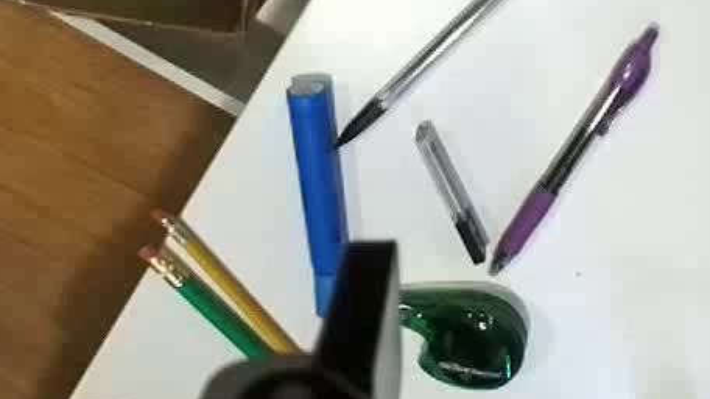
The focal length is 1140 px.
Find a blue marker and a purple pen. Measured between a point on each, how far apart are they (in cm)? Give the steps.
Blue marker: pixel (309, 95), depth ~ 49.9 cm
Purple pen: pixel (634, 64), depth ~ 50.1 cm
Gap across the image ~ 14.3 cm
Depth gap = 50.1 - 49.9 = 0.2 cm
Total distance = sqrt(gap across the image**2 + depth gap**2) = sqrt(14.3**2 + 0.2**2) = 14.3 cm
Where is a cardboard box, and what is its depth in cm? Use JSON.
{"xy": [206, 10], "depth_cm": 73.2}
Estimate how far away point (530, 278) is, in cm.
55.2
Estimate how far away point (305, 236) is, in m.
0.54
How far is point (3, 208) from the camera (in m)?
1.39
